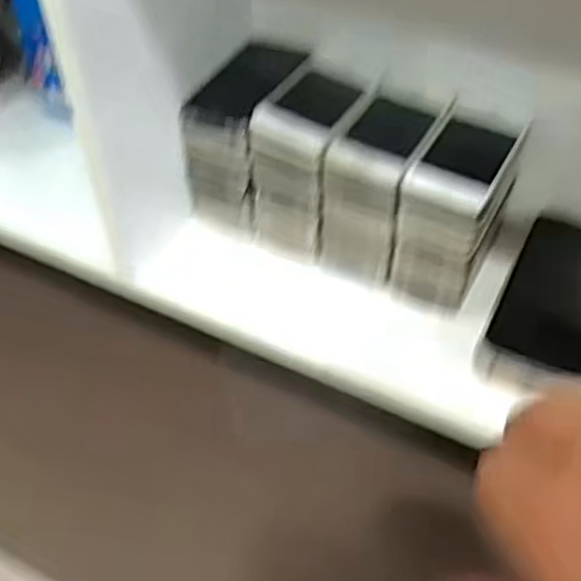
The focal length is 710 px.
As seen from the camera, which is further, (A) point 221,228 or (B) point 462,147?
(A) point 221,228

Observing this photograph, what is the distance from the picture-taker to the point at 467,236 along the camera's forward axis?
0.469 metres

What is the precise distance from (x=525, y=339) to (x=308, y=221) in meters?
0.413

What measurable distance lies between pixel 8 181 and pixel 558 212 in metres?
0.527

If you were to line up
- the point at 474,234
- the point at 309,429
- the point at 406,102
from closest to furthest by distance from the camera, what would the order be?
the point at 474,234, the point at 406,102, the point at 309,429

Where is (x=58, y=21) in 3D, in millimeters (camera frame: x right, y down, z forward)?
(-131, -151, 404)

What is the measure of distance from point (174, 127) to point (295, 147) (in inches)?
3.91

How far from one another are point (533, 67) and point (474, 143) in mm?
85

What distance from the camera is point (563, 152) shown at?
1.768 ft

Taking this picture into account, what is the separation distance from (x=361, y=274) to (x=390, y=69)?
16.0 cm

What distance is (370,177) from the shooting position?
1.585ft

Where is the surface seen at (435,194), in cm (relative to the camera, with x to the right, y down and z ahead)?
(9.6, -6.4, 46.4)

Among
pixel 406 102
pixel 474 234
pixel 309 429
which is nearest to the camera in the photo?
pixel 474 234

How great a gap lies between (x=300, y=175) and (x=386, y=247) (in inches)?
3.20

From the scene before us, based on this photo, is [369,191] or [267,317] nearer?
[369,191]

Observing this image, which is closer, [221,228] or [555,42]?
[555,42]

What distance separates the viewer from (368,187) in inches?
19.25

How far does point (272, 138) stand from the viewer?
1.643 feet

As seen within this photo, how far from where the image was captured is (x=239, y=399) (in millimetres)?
638

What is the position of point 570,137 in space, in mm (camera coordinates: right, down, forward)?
(213, -116, 534)

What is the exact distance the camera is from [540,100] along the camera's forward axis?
1.761ft

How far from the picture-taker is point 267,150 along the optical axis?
509 mm

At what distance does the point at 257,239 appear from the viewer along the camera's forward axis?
57.6 cm
